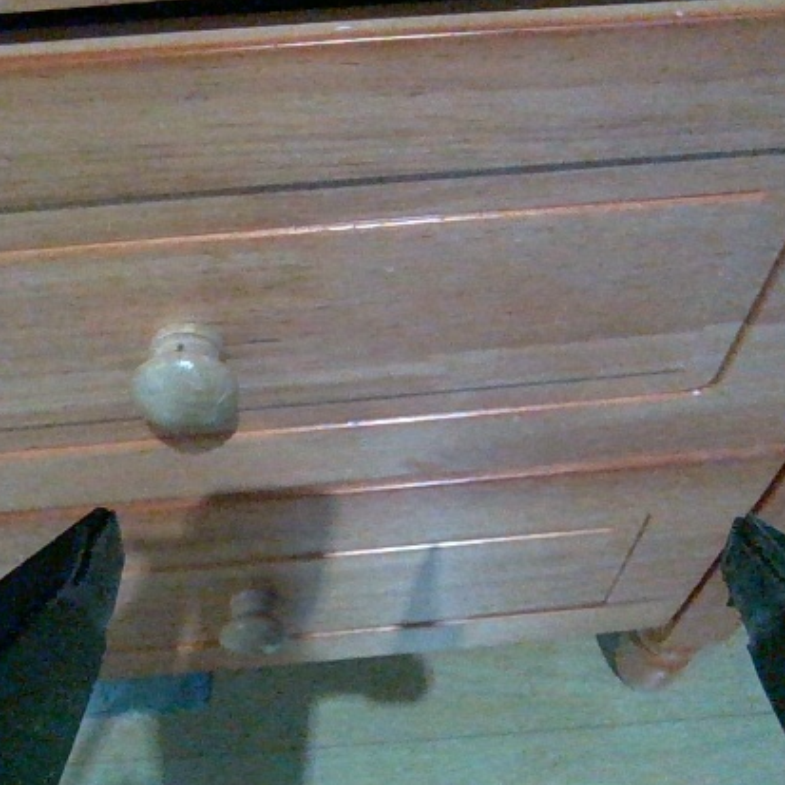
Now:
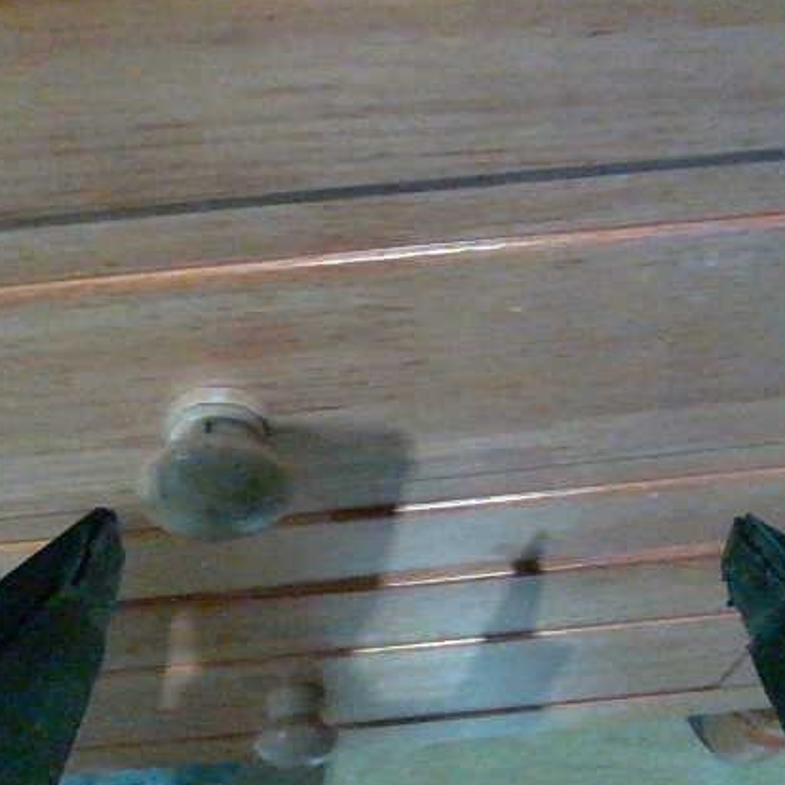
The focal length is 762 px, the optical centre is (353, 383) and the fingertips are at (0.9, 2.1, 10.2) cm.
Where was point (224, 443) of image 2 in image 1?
[193, 357]
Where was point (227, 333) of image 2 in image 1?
[193, 283]
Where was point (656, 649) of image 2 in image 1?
[546, 561]
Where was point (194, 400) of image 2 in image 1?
[171, 330]
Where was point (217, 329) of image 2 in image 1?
[187, 280]
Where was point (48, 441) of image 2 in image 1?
[68, 363]
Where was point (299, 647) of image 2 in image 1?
[255, 550]
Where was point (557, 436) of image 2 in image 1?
[434, 367]
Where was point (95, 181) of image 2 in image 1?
[108, 179]
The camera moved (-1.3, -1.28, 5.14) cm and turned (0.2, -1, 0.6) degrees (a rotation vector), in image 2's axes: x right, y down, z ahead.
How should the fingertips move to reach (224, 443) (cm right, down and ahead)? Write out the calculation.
In image 1: (193, 357)
Lens distortion: small
Without the rotation = (193, 357) rotated by (-0.2, 1, -0.6) degrees = (207, 361)
Shift in y = 361 - 443 = -82 px
Pixels from centre = 361 - 383 = -22 px
Depth = (focal length * move down - pixels from centre * move ahead) / shift = (762 * (-1.28) - (-22) * 5.14) / (-82) = (-975.36 - (-113.08)) / (-82) = -862.28 / (-82) = 10.5 cm
Right of the camera = (x - centre x) * depth / focal length = (224 - 353) * 10.5 / 762 = -1.8 cm
Down from the camera = (y - centre y) * depth / focal length = (443 - 383) * 10.5 / 762 = 0.8 cm
Offset = (right, down, depth) - fingertips = (-1.8, 0.8, 10.5) - (0.9, 2.1, 10.2) = (-2.7, -1.3, 0.3) cm
If I closed now, would that point be between the fingertips? maybe
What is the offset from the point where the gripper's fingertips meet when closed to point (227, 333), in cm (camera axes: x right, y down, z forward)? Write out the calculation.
In image 1: (193, 283)
Lens distortion: small
Without the rotation = (193, 283) rotated by (-0.2, 1, -0.6) degrees = (206, 288)
Shift in y = 288 - 333 = -45 px
Pixels from centre = 288 - 383 = -95 px
Depth = (focal length * move down - pixels from centre * move ahead) / shift = (762 * (-1.28) - (-95) * 5.14) / (-45) = (-975.36 - (-488.3)) / (-45) = -487.06 / (-45) = 10.8 cm
Right of the camera = (x - centre x) * depth / focal length = (227 - 353) * 10.8 / 762 = -1.8 cm
Down from the camera = (y - centre y) * depth / focal length = (333 - 383) * 10.8 / 762 = -0.7 cm
Offset = (right, down, depth) - fingertips = (-1.8, -0.7, 10.8) - (0.9, 2.1, 10.2) = (-2.7, -2.8, 0.6) cm
If I closed now, would that point be between the fingertips? no
